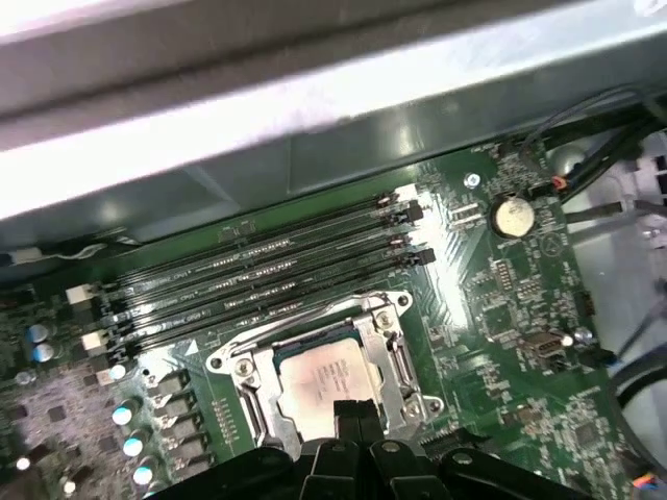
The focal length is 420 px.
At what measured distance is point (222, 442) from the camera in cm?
19.5

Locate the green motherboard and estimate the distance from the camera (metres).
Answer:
(500, 302), 0.211 metres

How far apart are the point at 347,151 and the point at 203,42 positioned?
0.09 meters

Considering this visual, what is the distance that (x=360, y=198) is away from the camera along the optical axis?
0.20 metres

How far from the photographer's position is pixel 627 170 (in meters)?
0.24

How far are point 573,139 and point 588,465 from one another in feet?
0.58

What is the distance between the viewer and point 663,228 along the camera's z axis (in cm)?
23.0

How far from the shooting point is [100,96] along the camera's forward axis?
0.05 m

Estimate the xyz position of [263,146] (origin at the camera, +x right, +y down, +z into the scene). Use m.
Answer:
(-0.009, -0.013, 0.052)

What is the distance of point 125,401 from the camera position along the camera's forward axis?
0.19 metres

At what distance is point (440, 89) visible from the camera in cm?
5.2

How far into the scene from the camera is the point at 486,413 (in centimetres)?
21.0

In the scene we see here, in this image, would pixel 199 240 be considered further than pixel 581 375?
No

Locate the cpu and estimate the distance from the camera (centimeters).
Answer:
(313, 379), 19.2 centimeters

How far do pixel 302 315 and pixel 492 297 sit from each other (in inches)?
3.81

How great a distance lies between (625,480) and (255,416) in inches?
7.91

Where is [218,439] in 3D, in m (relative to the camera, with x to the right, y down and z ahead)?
(-0.054, 0.088, 0.195)

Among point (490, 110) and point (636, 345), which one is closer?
point (490, 110)
